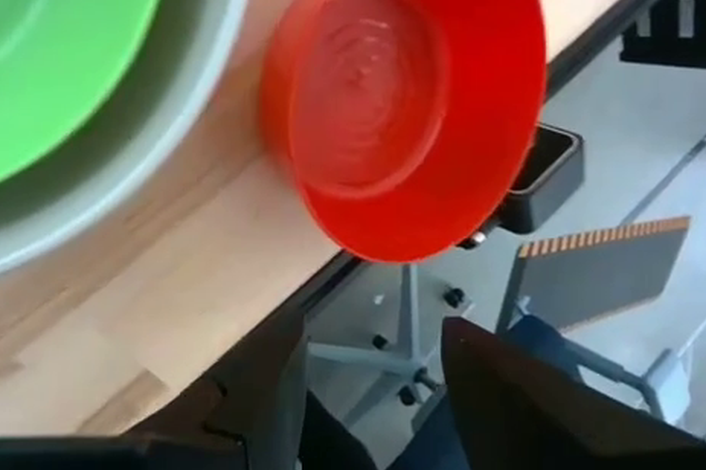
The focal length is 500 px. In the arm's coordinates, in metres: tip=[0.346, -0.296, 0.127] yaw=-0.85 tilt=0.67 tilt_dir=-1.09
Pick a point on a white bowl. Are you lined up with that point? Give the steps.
White bowl: at (67, 231)
Where the gripper would land if it went straight down: (185, 194)
Offset right in the picture ≈ -0.049 m
Offset up in the picture ≈ 0.024 m, after correcting for the viewing angle (in raw pixels, the point is below the landing spot)
Picture right, in the arm's axes = (cos(yaw), sin(yaw)) = (cos(-0.85), sin(-0.85)) = (0.660, -0.751)
Picture up, in the arm's axes = (-sin(yaw), cos(yaw)) = (0.751, 0.660)
Move = offset right × picture right + offset up × picture up = -0.049 × (0.660, -0.751) + 0.024 × (0.751, 0.660) = (-0.014, 0.053) m
Goal = tip + move = (0.346, -0.296) + (-0.014, 0.053) = (0.332, -0.243) m
Length of the move = √((-0.014)² + 0.053²) = 0.055 m
Lined up (within 0.02 m)? 0.055 ≥ 0.02, so no
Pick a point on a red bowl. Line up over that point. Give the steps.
Red bowl: at (403, 107)
Where the gripper would land if it went straight down: (185, 194)
Offset right in the picture ≈ 0.103 m
Offset up in the picture ≈ 0.019 m
Picture right, in the arm's axes = (cos(yaw), sin(yaw)) = (cos(-0.85), sin(-0.85)) = (0.660, -0.751)
Picture up, in the arm's axes = (-sin(yaw), cos(yaw)) = (0.751, 0.660)
Move = offset right × picture right + offset up × picture up = 0.103 × (0.660, -0.751) + 0.019 × (0.751, 0.660) = (0.082, -0.065) m
Goal = tip + move = (0.346, -0.296) + (0.082, -0.065) = (0.428, -0.361) m
Length of the move = √(0.082² + (-0.065)²) = 0.105 m
Lined up to begin with (within 0.02 m)? 0.105 ≥ 0.02, so no
